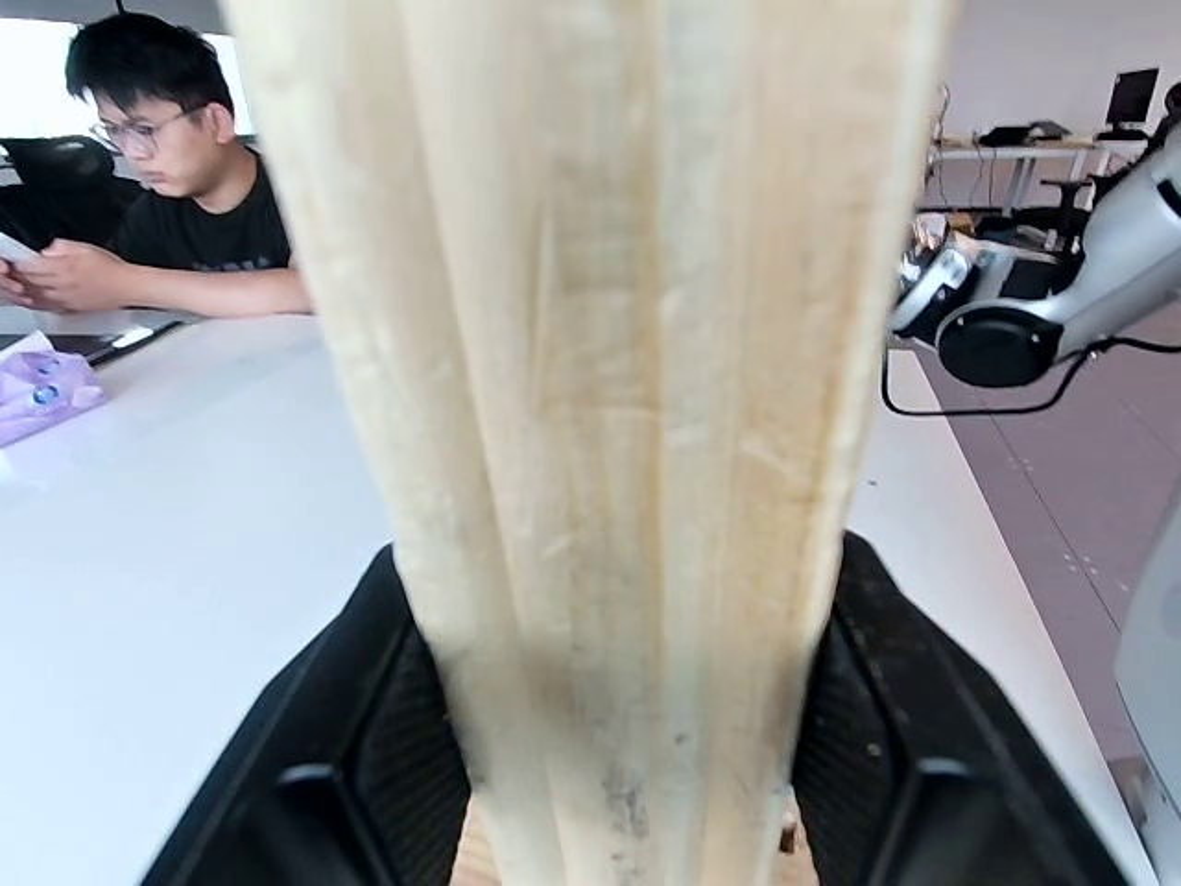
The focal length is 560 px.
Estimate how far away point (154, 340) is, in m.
0.836
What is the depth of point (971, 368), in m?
0.353
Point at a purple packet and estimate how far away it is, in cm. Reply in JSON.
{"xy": [47, 386], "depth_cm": 60.1}
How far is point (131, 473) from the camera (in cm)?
51.4
